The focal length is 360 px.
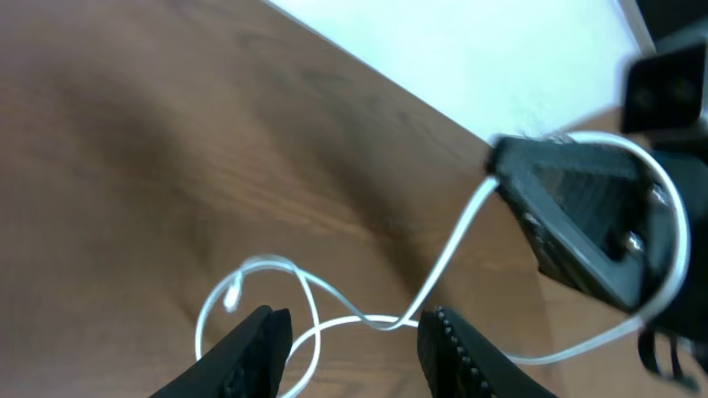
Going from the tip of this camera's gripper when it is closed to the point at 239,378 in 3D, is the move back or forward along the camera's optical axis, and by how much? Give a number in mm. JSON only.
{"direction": "back", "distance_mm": 27}

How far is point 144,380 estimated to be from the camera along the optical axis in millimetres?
282

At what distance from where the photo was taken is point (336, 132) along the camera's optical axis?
1.784ft

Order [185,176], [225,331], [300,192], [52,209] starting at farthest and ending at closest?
[300,192] → [185,176] → [225,331] → [52,209]

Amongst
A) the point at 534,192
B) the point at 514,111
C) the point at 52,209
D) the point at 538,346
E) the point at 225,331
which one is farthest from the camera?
the point at 514,111

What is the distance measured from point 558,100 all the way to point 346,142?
55.8 cm

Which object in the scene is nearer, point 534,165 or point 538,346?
point 534,165

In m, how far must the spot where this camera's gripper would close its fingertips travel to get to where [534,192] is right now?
0.088

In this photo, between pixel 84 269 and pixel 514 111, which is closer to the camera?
pixel 84 269

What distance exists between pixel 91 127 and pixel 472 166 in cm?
72.7

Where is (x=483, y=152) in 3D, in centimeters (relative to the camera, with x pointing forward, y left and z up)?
(91.5, -32.4, 12.2)

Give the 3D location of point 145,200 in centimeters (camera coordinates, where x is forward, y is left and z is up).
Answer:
(32.7, 19.3, -0.1)

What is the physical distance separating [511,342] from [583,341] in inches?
8.78

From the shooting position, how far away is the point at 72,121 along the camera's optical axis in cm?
30.8

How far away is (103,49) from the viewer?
0.346 meters

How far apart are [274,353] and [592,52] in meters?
0.828

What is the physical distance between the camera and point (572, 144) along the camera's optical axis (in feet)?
0.453

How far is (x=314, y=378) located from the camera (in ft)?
1.258

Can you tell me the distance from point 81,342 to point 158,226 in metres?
0.106

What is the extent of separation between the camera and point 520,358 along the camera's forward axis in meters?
0.691

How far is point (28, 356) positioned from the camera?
24.3cm

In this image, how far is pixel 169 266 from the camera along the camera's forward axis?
1.058 ft

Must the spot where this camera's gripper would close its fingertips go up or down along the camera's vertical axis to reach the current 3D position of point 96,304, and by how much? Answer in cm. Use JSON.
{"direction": "down", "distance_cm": 4.8}

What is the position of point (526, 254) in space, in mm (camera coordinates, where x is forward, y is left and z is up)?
(876, -414, -135)

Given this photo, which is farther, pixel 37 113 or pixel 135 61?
pixel 135 61

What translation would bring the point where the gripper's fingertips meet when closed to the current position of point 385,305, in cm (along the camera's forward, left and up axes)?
(39.7, -4.0, -11.1)

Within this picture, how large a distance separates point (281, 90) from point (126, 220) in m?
0.267
